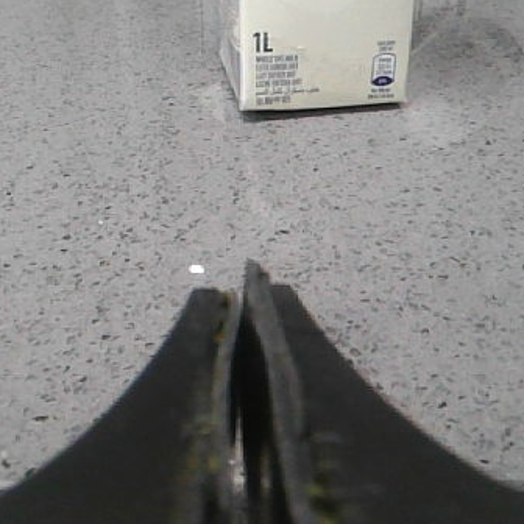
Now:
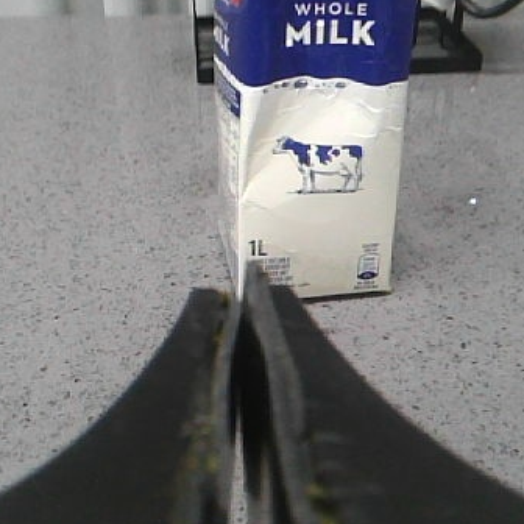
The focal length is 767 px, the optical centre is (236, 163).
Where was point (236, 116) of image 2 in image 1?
out of view
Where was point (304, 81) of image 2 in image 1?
out of view
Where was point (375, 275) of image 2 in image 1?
[390, 81]
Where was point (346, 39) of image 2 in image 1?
out of view
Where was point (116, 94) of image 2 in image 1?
out of view
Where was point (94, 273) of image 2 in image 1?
[86, 97]
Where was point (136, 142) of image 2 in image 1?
[133, 3]
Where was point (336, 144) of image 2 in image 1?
out of view
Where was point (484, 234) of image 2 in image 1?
[507, 62]
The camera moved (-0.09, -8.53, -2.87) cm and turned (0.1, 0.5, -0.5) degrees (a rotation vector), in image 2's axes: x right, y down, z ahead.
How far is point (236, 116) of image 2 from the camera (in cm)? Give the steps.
Match in image 1: out of view, so can't triangulate
Estimated depth ~ 31.7 cm
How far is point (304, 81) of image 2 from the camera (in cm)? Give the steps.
Match in image 1: out of view, so can't triangulate
Estimated depth ~ 30.8 cm
